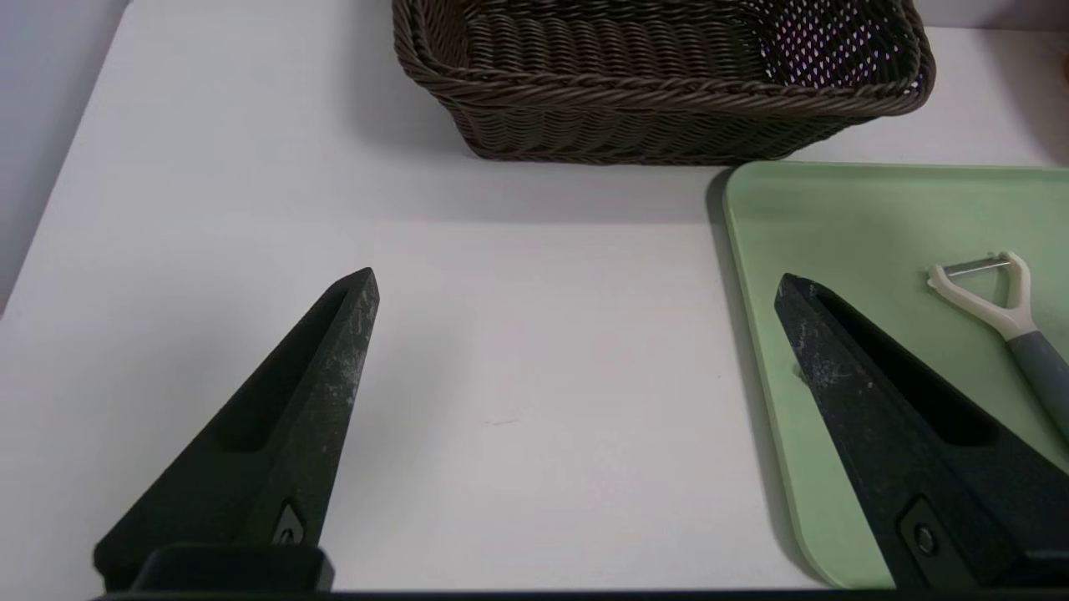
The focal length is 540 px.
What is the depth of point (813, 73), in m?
0.368
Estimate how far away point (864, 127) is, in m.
0.412
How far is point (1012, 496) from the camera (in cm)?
6.8
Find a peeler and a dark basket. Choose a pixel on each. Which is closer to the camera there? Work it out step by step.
Peeler: pixel (1041, 364), depth ≈ 31.5 cm
Dark basket: pixel (658, 82), depth ≈ 27.2 cm
Comparison: 27.2 < 31.5
Closer: dark basket
